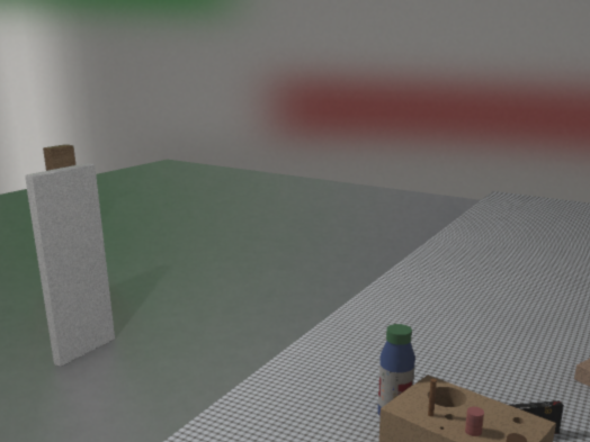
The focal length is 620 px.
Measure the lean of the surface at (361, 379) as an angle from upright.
90 degrees.
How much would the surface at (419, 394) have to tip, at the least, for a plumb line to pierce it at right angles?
0 degrees.
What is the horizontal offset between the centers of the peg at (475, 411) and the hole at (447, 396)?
7 cm.
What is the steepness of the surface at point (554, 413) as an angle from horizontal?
90 degrees.
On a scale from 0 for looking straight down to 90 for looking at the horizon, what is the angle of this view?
74 degrees.
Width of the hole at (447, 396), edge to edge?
4 cm.
